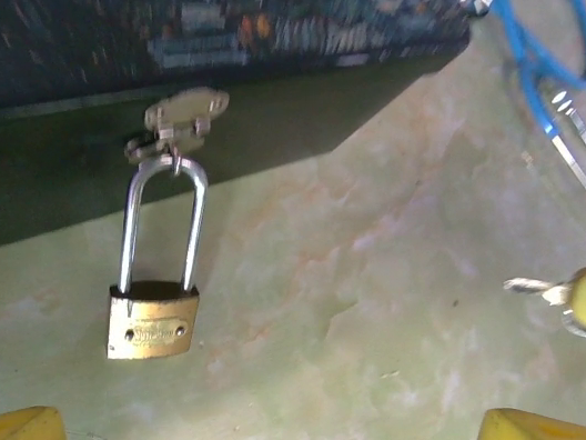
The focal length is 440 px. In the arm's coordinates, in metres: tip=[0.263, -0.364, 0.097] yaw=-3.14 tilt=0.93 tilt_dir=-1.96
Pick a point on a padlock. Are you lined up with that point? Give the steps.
Padlock: pixel (152, 325)
Spot straight below the gripper: (173, 405)
Error right in the image ≈ -0.015 m
Error up in the image ≈ 0.026 m
Image right, in the arm's axes = (cos(yaw), sin(yaw)) = (cos(-3.14), sin(-3.14)) = (-1.000, -0.002)
Image up, in the arm's axes = (-sin(yaw), cos(yaw)) = (0.002, -1.000)
Move = error right * image right + error up * image up = -0.015 * (-1.000, -0.002) + 0.026 * (0.002, -1.000) = (0.015, -0.026) m
Goal = tip + move = (0.263, -0.364) + (0.015, -0.026) = (0.278, -0.390) m
Distance to move = sqrt(0.015^2 + (-0.026)^2) = 0.030 m
Lined up (within 0.02 m)? 0.030 >= 0.02, so no
